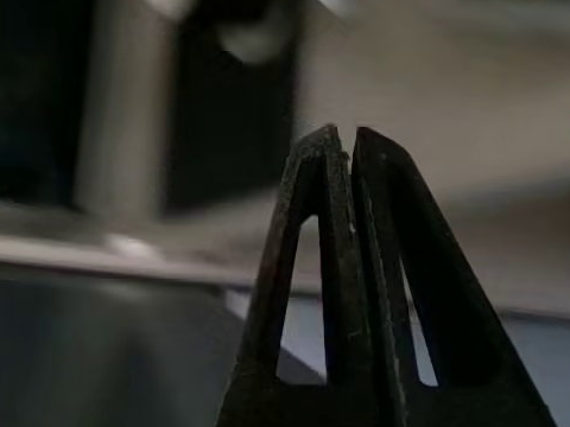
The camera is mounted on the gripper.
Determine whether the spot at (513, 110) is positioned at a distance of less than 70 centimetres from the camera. Yes.
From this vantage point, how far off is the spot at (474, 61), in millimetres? 548 millimetres.
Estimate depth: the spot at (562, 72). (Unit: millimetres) 473 millimetres.
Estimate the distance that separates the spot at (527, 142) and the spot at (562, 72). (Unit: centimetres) 4.8 centimetres.
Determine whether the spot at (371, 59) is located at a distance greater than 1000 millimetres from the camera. No.
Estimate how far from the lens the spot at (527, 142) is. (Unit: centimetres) 48.8 centimetres.
